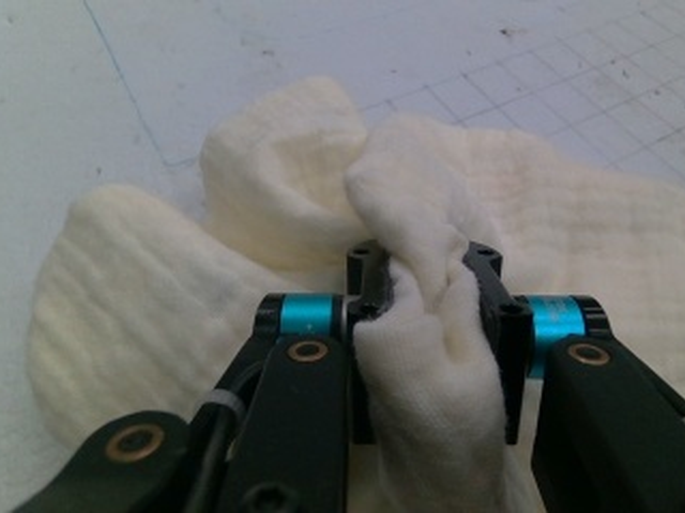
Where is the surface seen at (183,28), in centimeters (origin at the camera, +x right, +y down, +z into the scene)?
(-7.4, -10.6, 22.1)

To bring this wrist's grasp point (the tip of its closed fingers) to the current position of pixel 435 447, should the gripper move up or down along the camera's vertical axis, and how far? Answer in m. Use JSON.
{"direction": "down", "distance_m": 0.024}

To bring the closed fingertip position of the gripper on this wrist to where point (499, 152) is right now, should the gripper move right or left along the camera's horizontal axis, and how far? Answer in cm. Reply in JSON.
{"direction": "right", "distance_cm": 3.1}

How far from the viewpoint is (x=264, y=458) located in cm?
5.2

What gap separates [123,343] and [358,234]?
2.25 inches

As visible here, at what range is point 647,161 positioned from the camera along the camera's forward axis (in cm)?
17.4

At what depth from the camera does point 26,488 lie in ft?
0.38

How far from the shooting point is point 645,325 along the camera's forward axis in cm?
10.7

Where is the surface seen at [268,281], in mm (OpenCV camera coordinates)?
(-17, 6, 110)

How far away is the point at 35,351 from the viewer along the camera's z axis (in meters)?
0.11

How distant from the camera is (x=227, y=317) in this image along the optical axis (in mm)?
101

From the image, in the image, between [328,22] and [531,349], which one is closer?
[531,349]

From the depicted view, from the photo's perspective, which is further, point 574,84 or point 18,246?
point 574,84

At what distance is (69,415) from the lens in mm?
101

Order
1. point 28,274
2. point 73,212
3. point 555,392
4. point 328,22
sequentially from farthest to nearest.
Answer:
point 328,22
point 28,274
point 73,212
point 555,392

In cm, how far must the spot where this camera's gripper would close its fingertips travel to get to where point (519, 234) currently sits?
3.5

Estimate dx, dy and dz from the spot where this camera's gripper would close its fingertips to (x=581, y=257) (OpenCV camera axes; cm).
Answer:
(4.6, -0.7, 0.7)

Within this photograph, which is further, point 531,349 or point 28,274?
point 28,274

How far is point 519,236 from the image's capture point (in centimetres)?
12.4

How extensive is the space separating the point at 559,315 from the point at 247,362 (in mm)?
54

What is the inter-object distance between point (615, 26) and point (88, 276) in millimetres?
259

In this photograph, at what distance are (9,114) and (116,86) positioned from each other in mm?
40

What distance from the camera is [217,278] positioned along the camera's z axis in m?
0.11

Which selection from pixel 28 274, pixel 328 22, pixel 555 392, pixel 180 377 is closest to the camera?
pixel 555 392

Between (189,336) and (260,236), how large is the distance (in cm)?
3.5

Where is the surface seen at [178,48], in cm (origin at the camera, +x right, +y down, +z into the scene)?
(-7.3, -9.3, 21.2)

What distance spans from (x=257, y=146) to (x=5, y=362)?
0.09 metres
